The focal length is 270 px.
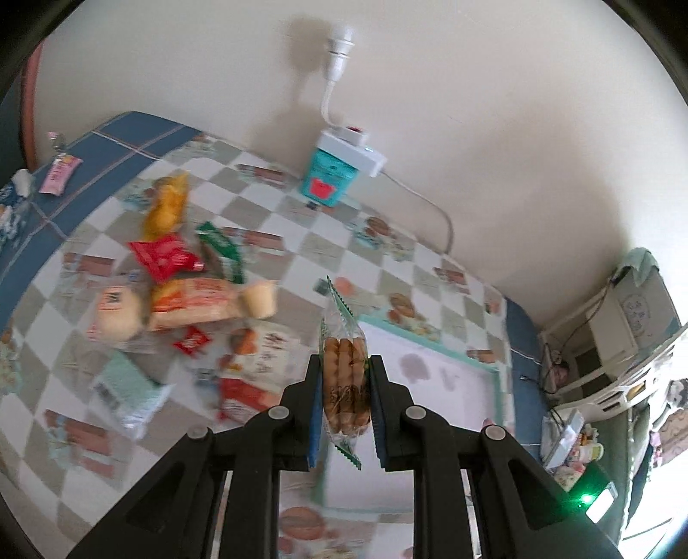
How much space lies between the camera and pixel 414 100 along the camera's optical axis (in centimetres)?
34.1

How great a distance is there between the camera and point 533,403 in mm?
450

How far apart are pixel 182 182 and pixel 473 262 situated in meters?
0.601

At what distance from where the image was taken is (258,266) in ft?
1.089

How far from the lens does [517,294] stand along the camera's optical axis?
23.70 inches

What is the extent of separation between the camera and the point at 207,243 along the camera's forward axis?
0.269 metres

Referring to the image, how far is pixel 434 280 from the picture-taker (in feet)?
1.611

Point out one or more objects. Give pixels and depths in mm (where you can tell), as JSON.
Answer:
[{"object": "clear biscuit-stick packet", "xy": [346, 379]}, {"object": "wall", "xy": [473, 129], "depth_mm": 351}, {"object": "lamp", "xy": [340, 52]}, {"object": "window glare", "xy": [658, 512]}]

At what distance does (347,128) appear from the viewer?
366 mm

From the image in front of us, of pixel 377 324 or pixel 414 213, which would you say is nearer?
pixel 377 324

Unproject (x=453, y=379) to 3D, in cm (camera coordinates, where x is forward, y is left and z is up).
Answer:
(37.7, -17.6, -13.3)

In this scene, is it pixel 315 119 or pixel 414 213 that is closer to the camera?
pixel 315 119

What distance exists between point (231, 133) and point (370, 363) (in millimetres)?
550

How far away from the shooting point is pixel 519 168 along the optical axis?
373mm

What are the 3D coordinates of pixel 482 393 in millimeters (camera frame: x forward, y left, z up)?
(387, -240, -169)

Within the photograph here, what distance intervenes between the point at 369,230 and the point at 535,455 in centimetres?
59.8

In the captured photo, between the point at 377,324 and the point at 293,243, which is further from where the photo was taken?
the point at 293,243

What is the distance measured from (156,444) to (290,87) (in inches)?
21.77
